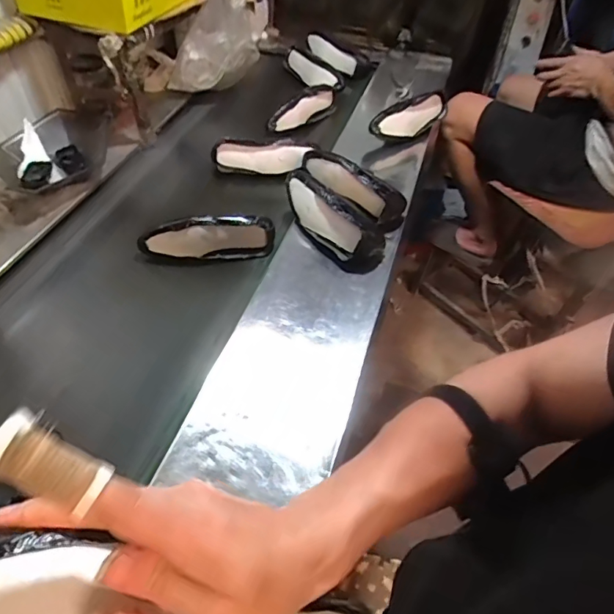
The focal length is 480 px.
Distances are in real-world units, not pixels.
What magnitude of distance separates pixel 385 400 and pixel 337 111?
1.014m

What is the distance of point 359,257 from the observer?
3.145ft

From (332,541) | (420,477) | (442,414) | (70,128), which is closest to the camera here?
(332,541)

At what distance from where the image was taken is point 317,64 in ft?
4.697

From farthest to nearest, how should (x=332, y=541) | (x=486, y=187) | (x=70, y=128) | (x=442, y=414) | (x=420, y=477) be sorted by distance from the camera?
(x=486, y=187)
(x=70, y=128)
(x=442, y=414)
(x=420, y=477)
(x=332, y=541)

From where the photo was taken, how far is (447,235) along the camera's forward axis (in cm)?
165.3

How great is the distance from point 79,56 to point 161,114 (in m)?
0.233

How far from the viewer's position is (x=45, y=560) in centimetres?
23.2

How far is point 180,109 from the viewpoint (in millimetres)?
1364

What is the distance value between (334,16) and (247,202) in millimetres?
916

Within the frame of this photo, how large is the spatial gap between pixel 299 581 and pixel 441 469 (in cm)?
12.9

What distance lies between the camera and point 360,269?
0.969 meters

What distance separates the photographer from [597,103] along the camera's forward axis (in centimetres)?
111.4

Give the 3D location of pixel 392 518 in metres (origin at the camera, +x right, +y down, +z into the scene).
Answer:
(0.055, 0.136, 0.305)

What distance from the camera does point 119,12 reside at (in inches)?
38.54

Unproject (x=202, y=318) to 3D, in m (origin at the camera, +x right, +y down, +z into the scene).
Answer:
(-0.225, 0.025, 1.018)

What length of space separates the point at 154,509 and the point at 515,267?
165.9 centimetres

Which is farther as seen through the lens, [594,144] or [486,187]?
[486,187]

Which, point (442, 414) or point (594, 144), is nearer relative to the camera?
point (442, 414)

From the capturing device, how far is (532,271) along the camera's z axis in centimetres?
166.1

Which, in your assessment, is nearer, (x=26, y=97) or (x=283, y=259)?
(x=283, y=259)

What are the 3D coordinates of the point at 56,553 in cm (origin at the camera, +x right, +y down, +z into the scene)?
(-12.5, 12.3, 23.7)

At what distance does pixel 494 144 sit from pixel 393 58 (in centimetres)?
45.3
